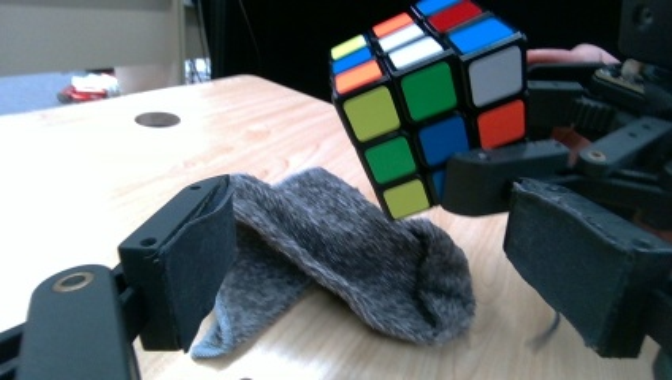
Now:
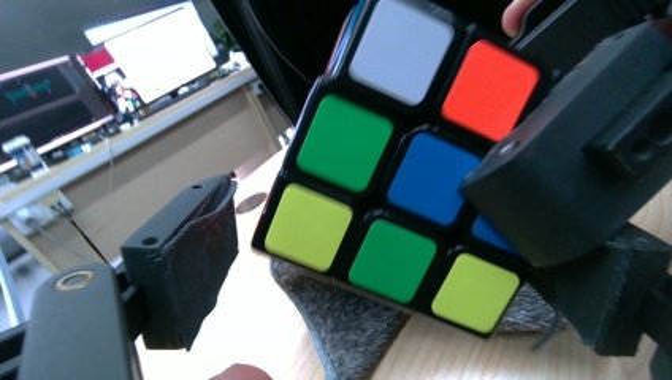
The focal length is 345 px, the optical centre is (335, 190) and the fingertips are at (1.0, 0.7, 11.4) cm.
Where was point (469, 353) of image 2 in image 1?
[348, 344]
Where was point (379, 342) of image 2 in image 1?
[275, 311]
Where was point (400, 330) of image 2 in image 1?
[294, 305]
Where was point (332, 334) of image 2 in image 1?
[232, 289]
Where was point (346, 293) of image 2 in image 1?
[257, 255]
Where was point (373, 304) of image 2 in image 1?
[278, 275]
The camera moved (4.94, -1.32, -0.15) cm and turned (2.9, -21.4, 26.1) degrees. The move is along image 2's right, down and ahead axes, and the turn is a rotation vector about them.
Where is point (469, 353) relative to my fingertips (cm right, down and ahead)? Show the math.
Match in image 1: (348, 344)
Lens distortion: small
Corrected for the turn = (348, 344) rotated by (-2.9, 21.4, -26.1) degrees = (569, 330)
Disparity in x = 569 - 469 = 100 px
Pixels from centre = 569 - 335 = 234 px
Depth = (focal length * move right - pixels from centre * move ahead) / disparity = (345 * 4.94 - 234 * (-0.15)) / 100 = (1704.3 - (-35.1)) / 100 = 1739.4 / 100 = 17.4 cm
Right of the camera = (x - centre x) * depth / focal length = (469 - 335) * 17.4 / 345 = 6.8 cm
Down from the camera = (y - centre y) * depth / focal length = (353 - 190) * 17.4 / 345 = 8.2 cm
From the fingertips = (right, down, depth) - fingertips = (6.8, 8.2, 17.4) - (1.0, 0.7, 11.4) = (5.8, 7.5, 6.0) cm
Between the fingers? no
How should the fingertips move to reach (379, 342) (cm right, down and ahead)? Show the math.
Match in image 1: (275, 311)
Lens distortion: small
Corrected for the turn = (275, 311) rotated by (-2.9, 21.4, -26.1) degrees = (469, 320)
Disparity in x = 469 - 379 = 90 px
Pixels from centre = 469 - 335 = 134 px
Depth = (focal length * move right - pixels from centre * move ahead) / disparity = (345 * 4.94 - 134 * (-0.15)) / 90 = (1704.3 - (-20.1)) / 90 = 1724.4 / 90 = 19.2 cm
Right of the camera = (x - centre x) * depth / focal length = (379 - 335) * 19.2 / 345 = 2.4 cm
Down from the camera = (y - centre y) * depth / focal length = (342 - 190) * 19.2 / 345 = 8.5 cm
From the fingertips = (right, down, depth) - fingertips = (2.4, 8.5, 19.2) - (1.0, 0.7, 11.4) = (1.4, 7.8, 7.8) cm
Between the fingers? no
